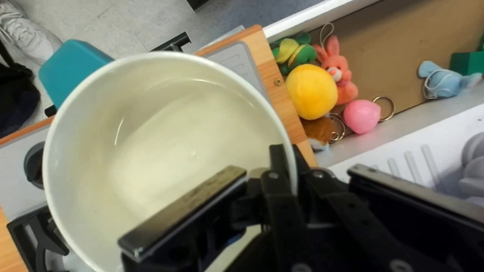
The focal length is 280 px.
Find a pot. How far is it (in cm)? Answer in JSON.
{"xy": [163, 119], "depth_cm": 18.0}
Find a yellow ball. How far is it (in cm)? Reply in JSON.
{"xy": [310, 82], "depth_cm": 29.8}
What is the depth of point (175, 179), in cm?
18.4
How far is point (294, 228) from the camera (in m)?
0.082
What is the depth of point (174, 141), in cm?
18.3
